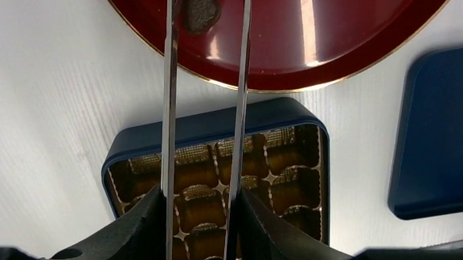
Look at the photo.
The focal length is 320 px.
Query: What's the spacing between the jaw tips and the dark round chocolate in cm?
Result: 15.0 cm.
